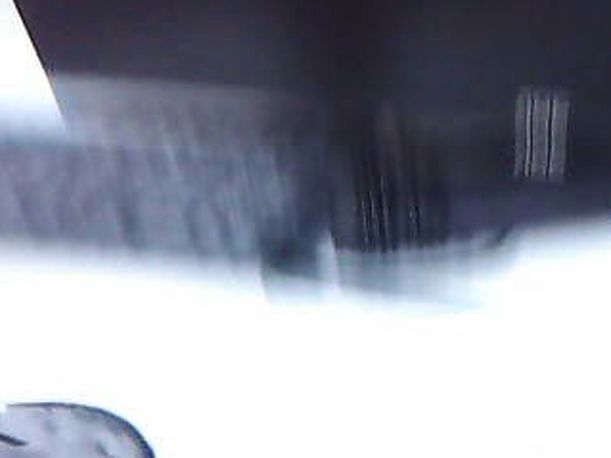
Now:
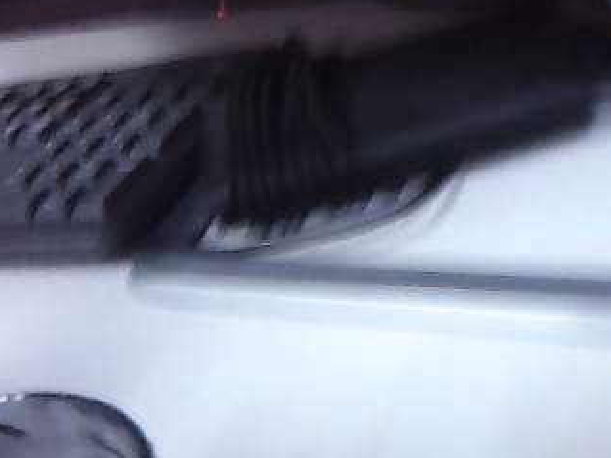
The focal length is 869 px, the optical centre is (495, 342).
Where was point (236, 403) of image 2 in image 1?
[363, 381]
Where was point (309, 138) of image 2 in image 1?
[413, 195]
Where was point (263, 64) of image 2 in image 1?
[374, 128]
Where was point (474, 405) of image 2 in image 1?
[538, 403]
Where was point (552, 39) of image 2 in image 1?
[596, 151]
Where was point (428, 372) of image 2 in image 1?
[503, 377]
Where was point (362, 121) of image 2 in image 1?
[454, 188]
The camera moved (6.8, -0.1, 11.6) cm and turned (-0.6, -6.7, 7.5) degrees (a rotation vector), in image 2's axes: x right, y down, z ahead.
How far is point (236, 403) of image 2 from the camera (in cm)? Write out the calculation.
Match in image 1: (363, 381)
Lens distortion: small
With the camera's turn undone = (363, 381) rotated by (0.6, 6.7, -7.5) degrees = (471, 382)
Parallax in x = 471 - 236 = 235 px
Pixels from centre = 471 - 495 = -24 px
Depth = (focal length × move right - pixels from centre × move ahead) / parallax = (869 × 6.8 - (-24) × 11.6) / 235 = (5909.2 - (-278.4)) / 235 = 6187.6 / 235 = 26.3 cm
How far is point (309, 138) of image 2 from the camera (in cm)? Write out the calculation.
Match in image 1: (413, 195)
Lens distortion: small
With the camera's turn undone = (413, 195) rotated by (0.6, 6.7, -7.5) degrees = (496, 192)
Parallax in x = 496 - 309 = 187 px
Pixels from centre = 496 - 495 = 1 px
Depth = (focal length × move right - pixels from centre × move ahead) / parallax = (869 × 6.8 - 1 × 11.6) / 187 = (5909.2 - 11.6) / 187 = 5897.6 / 187 = 31.5 cm
